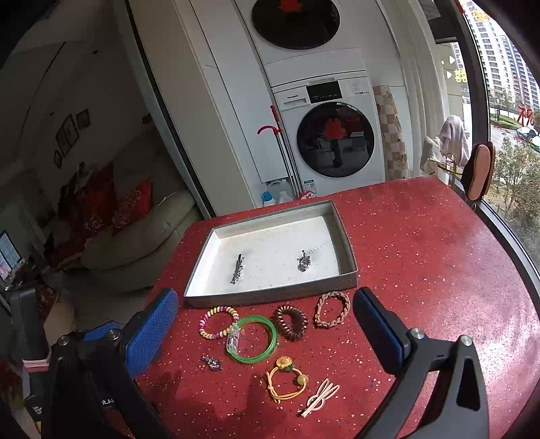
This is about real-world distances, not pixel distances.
The point at (159, 374) and the point at (214, 287) are 7.8 inches apart.
The scene depth at the point at (332, 164) is 48.5 inches.
The distance from the camera to the point at (214, 287) comes out to 14.9 inches.
